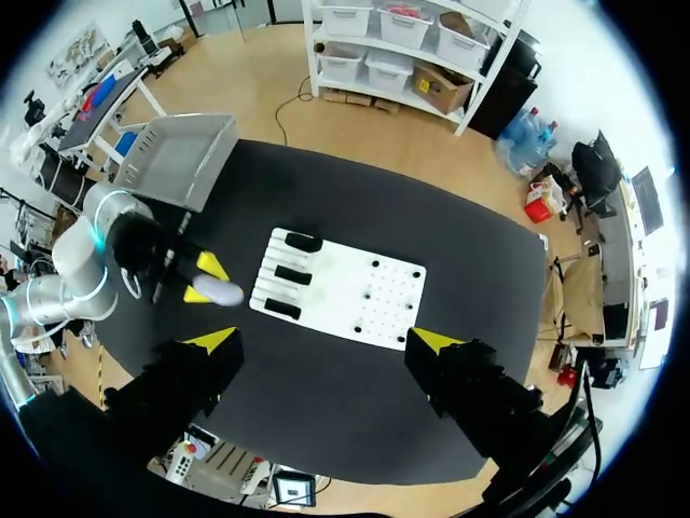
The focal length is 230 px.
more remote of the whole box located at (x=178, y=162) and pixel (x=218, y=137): The whole box located at (x=178, y=162)
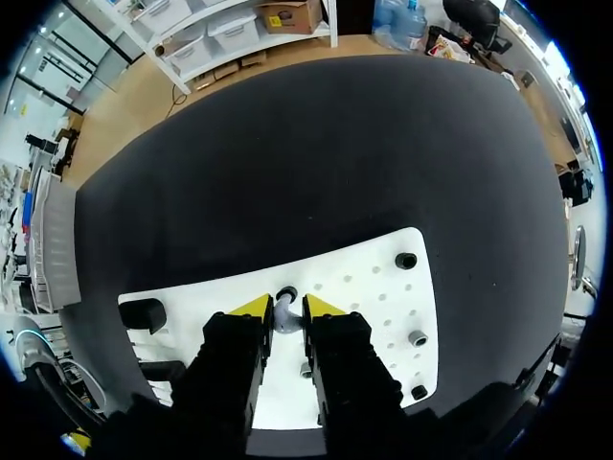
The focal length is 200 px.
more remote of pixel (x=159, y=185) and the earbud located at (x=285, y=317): Pixel (x=159, y=185)
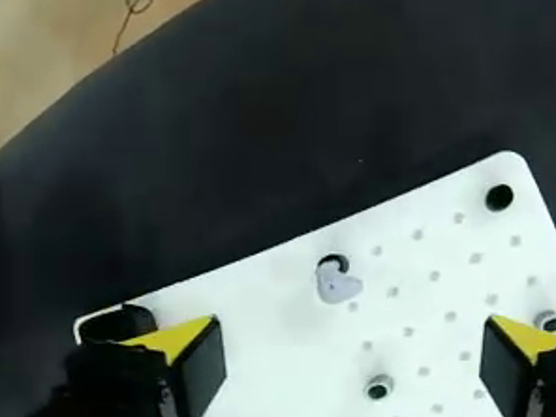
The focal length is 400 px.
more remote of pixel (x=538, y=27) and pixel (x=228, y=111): Pixel (x=228, y=111)
